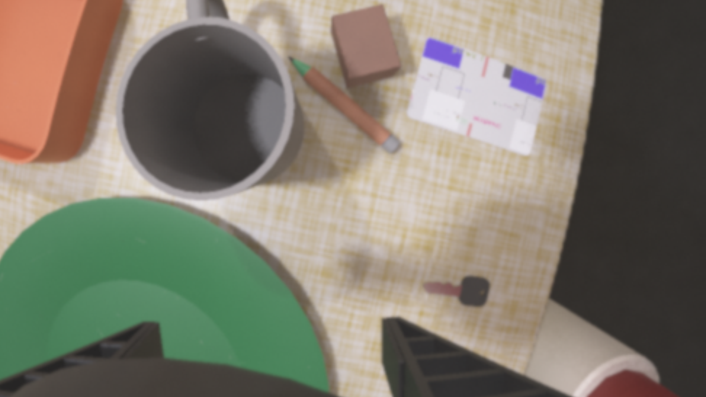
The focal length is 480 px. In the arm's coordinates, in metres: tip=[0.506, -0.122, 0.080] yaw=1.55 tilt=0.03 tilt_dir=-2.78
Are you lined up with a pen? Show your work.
Pen: pixel (347, 106)
Going straight down, the gripper lands at: (297, 247)
Error right in the image ≈ 0.034 m
Error up in the image ≈ 0.084 m
Image right, in the arm's axes = (cos(yaw), sin(yaw)) = (cos(1.55), sin(1.55)) = (0.021, 1.000)
Image up, in the arm's axes = (-sin(yaw), cos(yaw)) = (-1.000, 0.021)
Move = error right * image right + error up * image up = 0.034 * (0.021, 1.000) + 0.084 * (-1.000, 0.021) = (-0.083, 0.036) m
Target = tip + move = (0.506, -0.122) + (-0.083, 0.036) = (0.423, -0.086) m
Distance to move = sqrt((-0.083)^2 + 0.036^2) = 0.090 m
Lined up (within 0.02 m)? 0.090 >= 0.02, so no
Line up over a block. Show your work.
Block: pixel (365, 45)
Going straight down, the gripper lands at: (297, 247)
Error right in the image ≈ 0.045 m
Error up in the image ≈ 0.115 m
Image right, in the arm's axes = (cos(yaw), sin(yaw)) = (cos(1.55), sin(1.55)) = (0.021, 1.000)
Image up, in the arm's axes = (-sin(yaw), cos(yaw)) = (-1.000, 0.021)
Move = error right * image right + error up * image up = 0.045 * (0.021, 1.000) + 0.115 * (-1.000, 0.021) = (-0.114, 0.047) m
Target = tip + move = (0.506, -0.122) + (-0.114, 0.047) = (0.392, -0.075) m
Distance to move = sqrt((-0.114)^2 + 0.047^2) = 0.123 m
Lined up to begin with (within 0.02 m)? 0.123 >= 0.02, so no
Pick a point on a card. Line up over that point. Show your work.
Card: pixel (477, 96)
Going straight down, the gripper lands at: (297, 247)
Error right in the image ≈ 0.118 m
Error up in the image ≈ 0.089 m
Image right, in the arm's axes = (cos(yaw), sin(yaw)) = (cos(1.55), sin(1.55)) = (0.021, 1.000)
Image up, in the arm's axes = (-sin(yaw), cos(yaw)) = (-1.000, 0.021)
Move = error right * image right + error up * image up = 0.118 * (0.021, 1.000) + 0.089 * (-1.000, 0.021) = (-0.087, 0.120) m
Target = tip + move = (0.506, -0.122) + (-0.087, 0.120) = (0.419, -0.002) m
Distance to move = sqrt((-0.087)^2 + 0.120^2) = 0.148 m
Lined up to begin with (within 0.02 m)? 0.148 >= 0.02, so no
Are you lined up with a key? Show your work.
Key: pixel (462, 291)
Going straight down, the gripper lands at: (297, 247)
Error right in the image ≈ 0.105 m
Error up in the image ≈ -0.034 m
Image right, in the arm's axes = (cos(yaw), sin(yaw)) = (cos(1.55), sin(1.55)) = (0.021, 1.000)
Image up, in the arm's axes = (-sin(yaw), cos(yaw)) = (-1.000, 0.021)
Move = error right * image right + error up * image up = 0.105 * (0.021, 1.000) + (-0.034) * (-1.000, 0.021) = (0.036, 0.104) m
Target = tip + move = (0.506, -0.122) + (0.036, 0.104) = (0.542, -0.018) m
Distance to move = sqrt(0.036^2 + 0.104^2) = 0.110 m
Lined up (within 0.02 m)? 0.110 >= 0.02, so no
